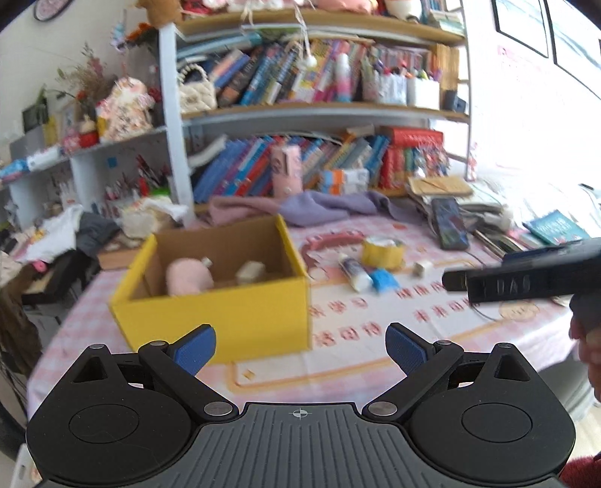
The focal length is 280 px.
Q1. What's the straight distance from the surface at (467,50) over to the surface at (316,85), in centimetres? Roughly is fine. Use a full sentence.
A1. The segment joining the surface at (467,50) and the surface at (316,85) has a length of 55 cm.

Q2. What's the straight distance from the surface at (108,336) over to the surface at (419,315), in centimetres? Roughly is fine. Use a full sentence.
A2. The segment joining the surface at (108,336) and the surface at (419,315) has a length of 51 cm.

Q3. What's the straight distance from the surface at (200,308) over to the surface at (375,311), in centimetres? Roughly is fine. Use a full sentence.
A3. The segment joining the surface at (200,308) and the surface at (375,311) has a length of 27 cm.

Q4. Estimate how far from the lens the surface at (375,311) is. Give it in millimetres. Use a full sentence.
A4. The range from the camera to the surface at (375,311) is 426 mm.

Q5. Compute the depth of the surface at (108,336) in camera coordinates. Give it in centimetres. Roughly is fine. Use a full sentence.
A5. From the lens, the surface at (108,336) is about 38 cm away.

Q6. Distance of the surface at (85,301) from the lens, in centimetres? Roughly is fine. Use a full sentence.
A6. The range from the camera to the surface at (85,301) is 46 cm.

